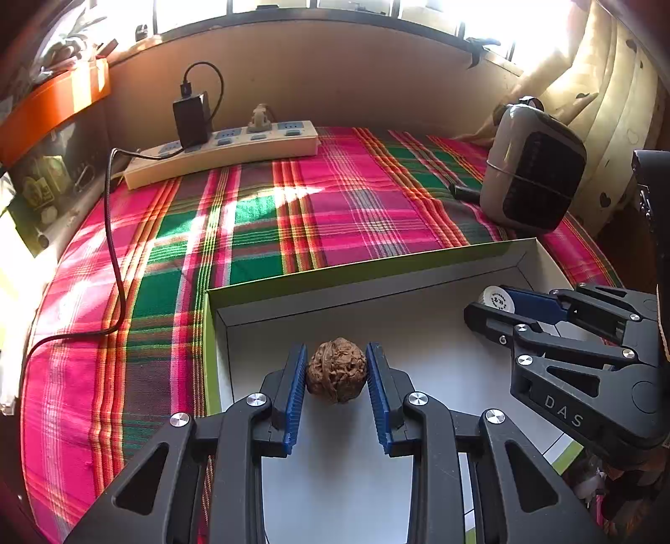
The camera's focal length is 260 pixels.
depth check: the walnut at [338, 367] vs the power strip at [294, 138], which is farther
The power strip.
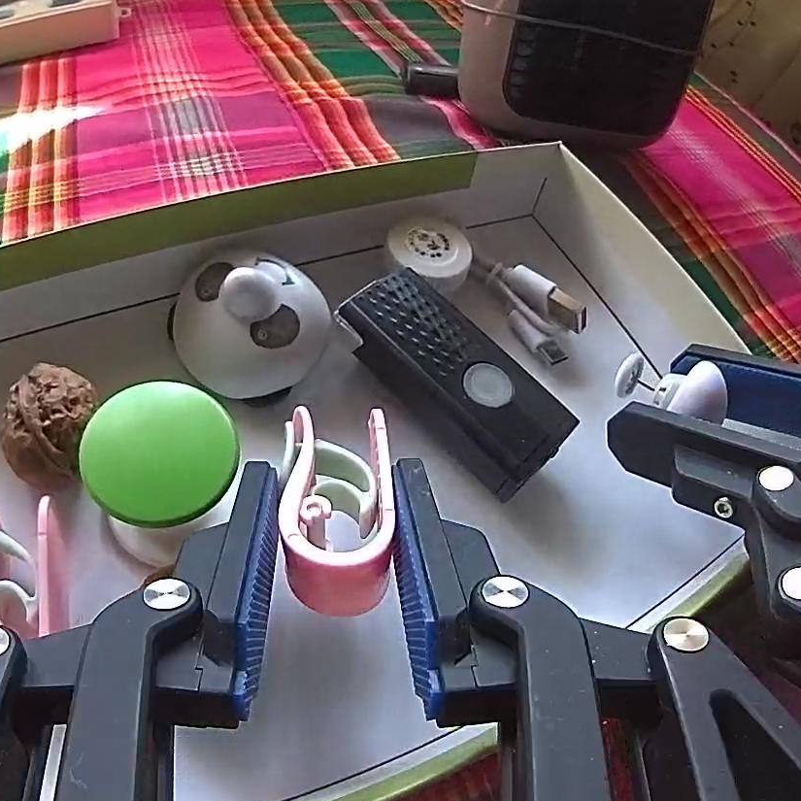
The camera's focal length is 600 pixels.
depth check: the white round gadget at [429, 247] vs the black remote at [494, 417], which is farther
The white round gadget.
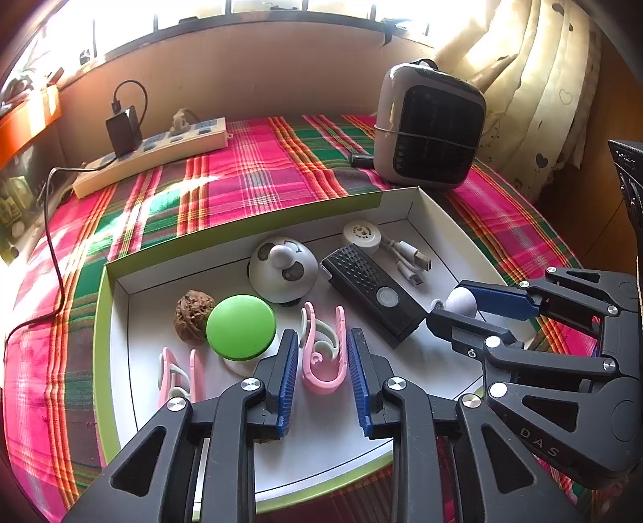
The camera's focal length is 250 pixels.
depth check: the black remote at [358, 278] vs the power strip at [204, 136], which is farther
The power strip.
